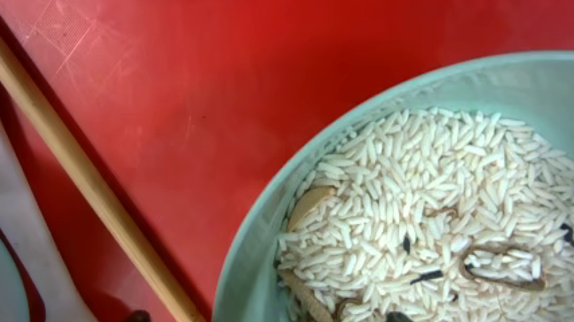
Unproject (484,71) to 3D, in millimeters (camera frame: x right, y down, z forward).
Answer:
(42, -19, 95)

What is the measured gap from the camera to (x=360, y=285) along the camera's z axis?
0.122 meters

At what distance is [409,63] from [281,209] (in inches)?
2.07

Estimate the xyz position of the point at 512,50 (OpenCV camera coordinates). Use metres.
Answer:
(0.060, -0.029, 0.118)

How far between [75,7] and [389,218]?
0.105 m

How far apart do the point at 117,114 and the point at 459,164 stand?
3.82 inches

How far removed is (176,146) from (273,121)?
0.098ft

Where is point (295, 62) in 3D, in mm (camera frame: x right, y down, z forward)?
(2, -27, 121)

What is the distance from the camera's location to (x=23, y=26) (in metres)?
0.122

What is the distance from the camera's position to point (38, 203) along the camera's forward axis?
0.441 ft

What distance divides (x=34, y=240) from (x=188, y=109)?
65mm

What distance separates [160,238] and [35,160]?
0.045m

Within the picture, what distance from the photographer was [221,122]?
0.414 ft

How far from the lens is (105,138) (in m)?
0.129

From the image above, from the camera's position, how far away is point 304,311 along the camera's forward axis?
0.125 meters

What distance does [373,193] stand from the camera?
120 millimetres

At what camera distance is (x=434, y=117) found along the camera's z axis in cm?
11.6

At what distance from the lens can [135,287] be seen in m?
0.141
